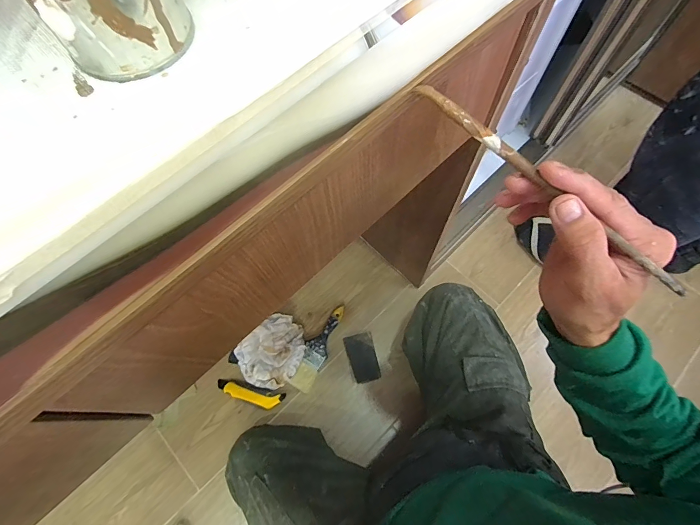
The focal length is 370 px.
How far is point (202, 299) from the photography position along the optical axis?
0.248 meters

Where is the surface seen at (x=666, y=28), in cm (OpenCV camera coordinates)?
(91.0, -67.3, 105.3)

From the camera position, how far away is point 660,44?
1.090 m

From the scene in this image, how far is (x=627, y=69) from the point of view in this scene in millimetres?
1166

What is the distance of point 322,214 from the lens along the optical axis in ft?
0.957

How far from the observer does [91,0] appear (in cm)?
12.5

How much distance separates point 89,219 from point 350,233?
249mm

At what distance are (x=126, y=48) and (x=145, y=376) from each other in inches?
8.61

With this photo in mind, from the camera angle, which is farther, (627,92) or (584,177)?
(627,92)

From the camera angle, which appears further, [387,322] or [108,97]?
[387,322]

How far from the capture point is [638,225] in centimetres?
22.1

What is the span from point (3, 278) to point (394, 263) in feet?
2.940

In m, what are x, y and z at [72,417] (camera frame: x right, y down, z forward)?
(-0.179, 0.100, 0.236)

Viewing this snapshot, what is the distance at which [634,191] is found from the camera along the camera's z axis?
0.694m

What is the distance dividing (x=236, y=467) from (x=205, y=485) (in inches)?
6.57

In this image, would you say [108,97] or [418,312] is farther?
[418,312]

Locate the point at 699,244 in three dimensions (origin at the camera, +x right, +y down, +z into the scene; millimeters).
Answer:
(837, -44, 876)

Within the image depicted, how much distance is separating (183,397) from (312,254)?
0.748 meters

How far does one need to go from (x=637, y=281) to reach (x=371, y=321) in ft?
2.474

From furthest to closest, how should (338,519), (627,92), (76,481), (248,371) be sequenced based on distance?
(627,92), (248,371), (338,519), (76,481)

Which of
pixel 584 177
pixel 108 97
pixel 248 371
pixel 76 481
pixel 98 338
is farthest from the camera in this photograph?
pixel 248 371

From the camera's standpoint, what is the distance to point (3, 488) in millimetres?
233

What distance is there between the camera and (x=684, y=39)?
104.4 centimetres
